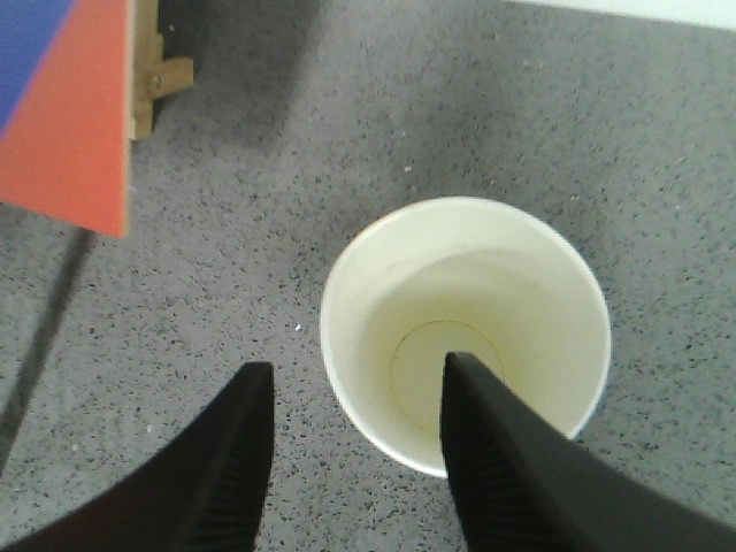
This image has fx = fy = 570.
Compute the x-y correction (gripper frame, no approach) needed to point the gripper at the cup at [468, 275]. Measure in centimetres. Move the gripper 4.7cm to the right and 2.1cm down.
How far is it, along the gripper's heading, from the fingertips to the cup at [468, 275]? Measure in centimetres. Around 10.7cm to go.
